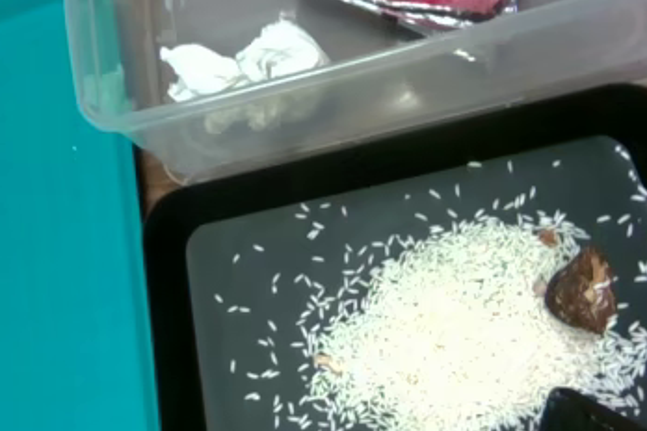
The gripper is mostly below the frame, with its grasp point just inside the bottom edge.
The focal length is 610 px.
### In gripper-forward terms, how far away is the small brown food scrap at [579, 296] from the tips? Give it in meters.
roughly 0.156m

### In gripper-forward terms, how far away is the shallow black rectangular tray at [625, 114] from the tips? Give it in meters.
roughly 0.219m

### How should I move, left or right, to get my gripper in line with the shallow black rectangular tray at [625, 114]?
right

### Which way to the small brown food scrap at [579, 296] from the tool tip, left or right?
right

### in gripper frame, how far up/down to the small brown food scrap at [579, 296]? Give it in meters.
down by 0.081m

